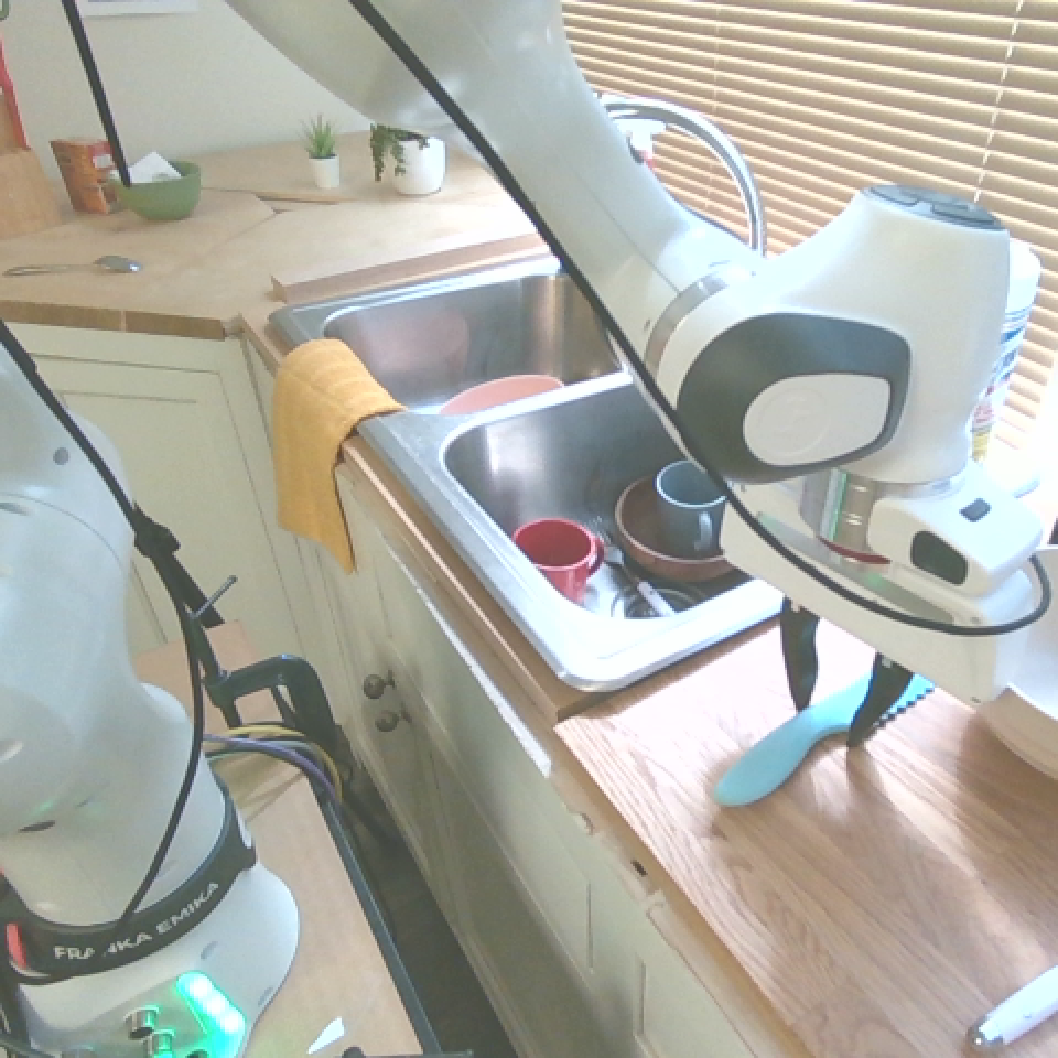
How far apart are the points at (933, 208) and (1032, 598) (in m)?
0.209
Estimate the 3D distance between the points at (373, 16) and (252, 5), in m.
0.042
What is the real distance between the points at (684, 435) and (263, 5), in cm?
22.3
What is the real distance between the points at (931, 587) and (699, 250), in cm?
21.0
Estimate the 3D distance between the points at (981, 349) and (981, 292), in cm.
2.8
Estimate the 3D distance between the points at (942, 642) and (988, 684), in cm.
3.2
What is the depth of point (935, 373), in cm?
40.7
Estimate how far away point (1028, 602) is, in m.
0.457
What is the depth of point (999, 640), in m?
0.444
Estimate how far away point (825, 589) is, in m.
0.531
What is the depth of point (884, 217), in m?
0.385
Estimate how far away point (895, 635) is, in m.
0.501
